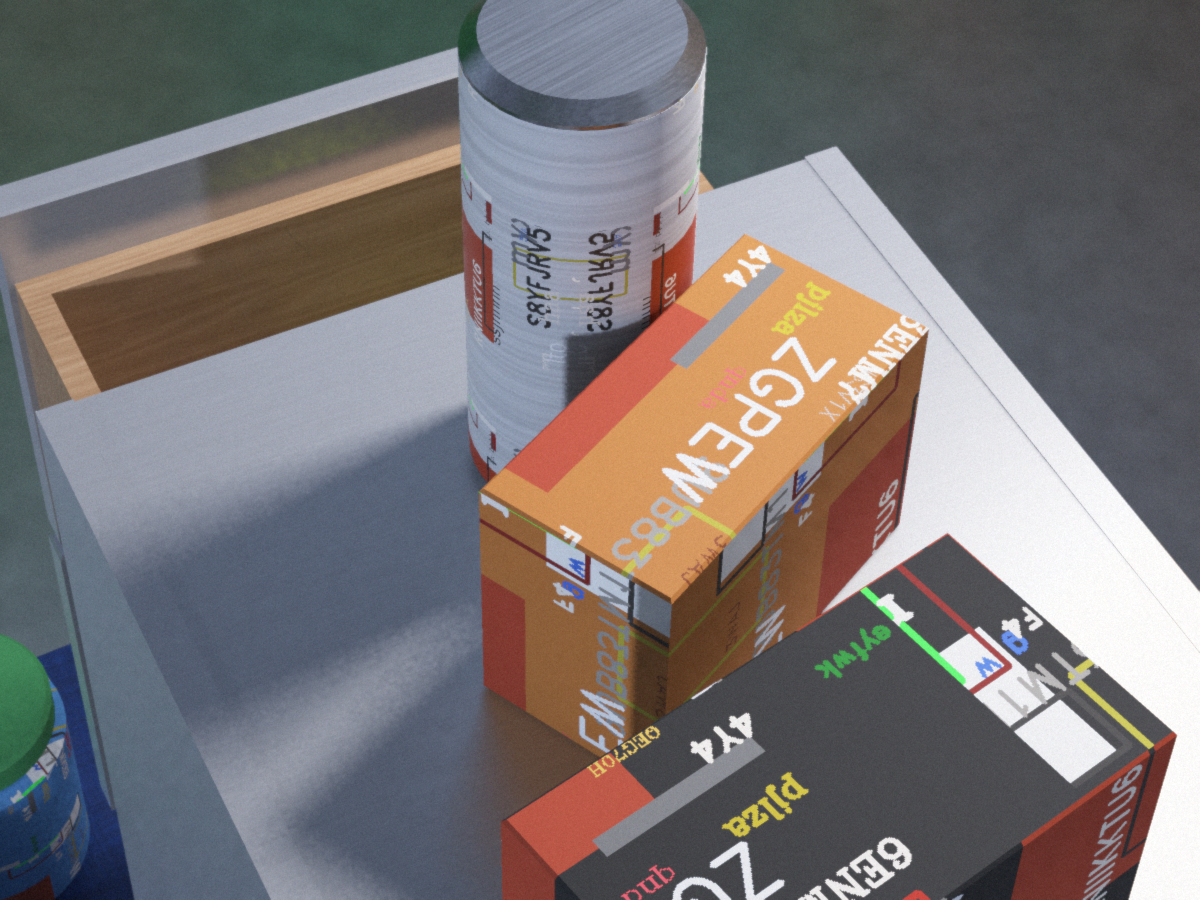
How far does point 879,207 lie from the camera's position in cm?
74.1

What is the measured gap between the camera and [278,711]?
2.056 feet

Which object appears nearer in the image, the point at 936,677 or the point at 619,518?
the point at 936,677

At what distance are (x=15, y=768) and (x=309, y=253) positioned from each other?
351mm

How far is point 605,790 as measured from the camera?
52.1 cm

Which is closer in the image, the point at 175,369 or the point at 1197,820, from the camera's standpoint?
the point at 1197,820

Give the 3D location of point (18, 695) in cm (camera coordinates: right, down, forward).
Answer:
(-23.0, 9.7, 108.6)

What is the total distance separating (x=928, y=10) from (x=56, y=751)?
81.01 inches

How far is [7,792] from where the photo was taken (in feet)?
3.528

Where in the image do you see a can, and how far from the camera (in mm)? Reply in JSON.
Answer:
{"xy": [570, 197], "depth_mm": 582}

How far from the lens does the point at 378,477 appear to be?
67.4 centimetres

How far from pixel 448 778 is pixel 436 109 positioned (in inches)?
9.97

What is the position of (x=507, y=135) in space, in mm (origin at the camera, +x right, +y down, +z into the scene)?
(-19, -66, 575)

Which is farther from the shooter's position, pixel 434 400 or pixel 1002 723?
pixel 434 400

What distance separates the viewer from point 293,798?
2.004 ft

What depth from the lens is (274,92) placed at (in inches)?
112.95

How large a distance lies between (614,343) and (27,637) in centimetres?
184.9

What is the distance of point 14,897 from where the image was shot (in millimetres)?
1118
